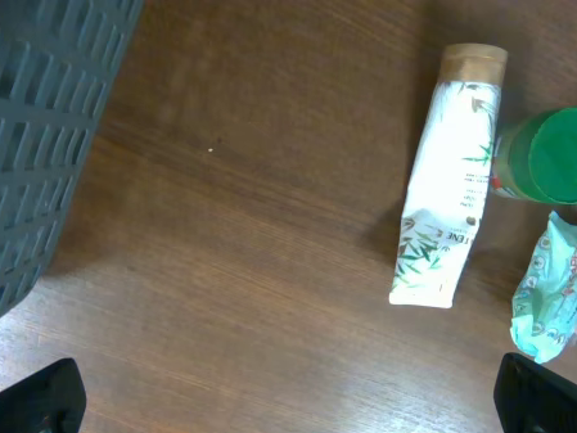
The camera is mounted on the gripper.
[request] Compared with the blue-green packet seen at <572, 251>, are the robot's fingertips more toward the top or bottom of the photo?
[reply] bottom
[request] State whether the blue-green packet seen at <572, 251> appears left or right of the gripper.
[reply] right
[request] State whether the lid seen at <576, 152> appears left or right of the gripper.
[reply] right
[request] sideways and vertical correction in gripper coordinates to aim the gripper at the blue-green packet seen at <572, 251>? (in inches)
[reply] right: 9.0 inches, then down: 3.5 inches
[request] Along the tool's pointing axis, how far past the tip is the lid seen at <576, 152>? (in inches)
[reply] around 8.1 inches
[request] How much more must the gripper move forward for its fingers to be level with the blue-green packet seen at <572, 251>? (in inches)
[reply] around 8.9 inches
